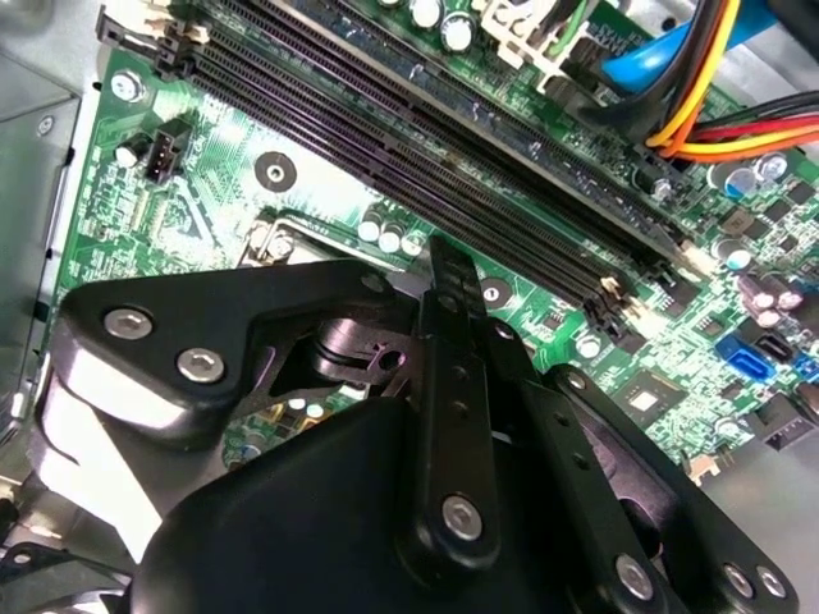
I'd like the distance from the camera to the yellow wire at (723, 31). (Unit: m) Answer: approximately 0.079 m
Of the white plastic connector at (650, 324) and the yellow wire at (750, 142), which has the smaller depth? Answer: the yellow wire
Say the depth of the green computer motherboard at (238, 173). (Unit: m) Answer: approximately 0.145 m
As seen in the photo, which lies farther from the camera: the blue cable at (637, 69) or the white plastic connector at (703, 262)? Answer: the white plastic connector
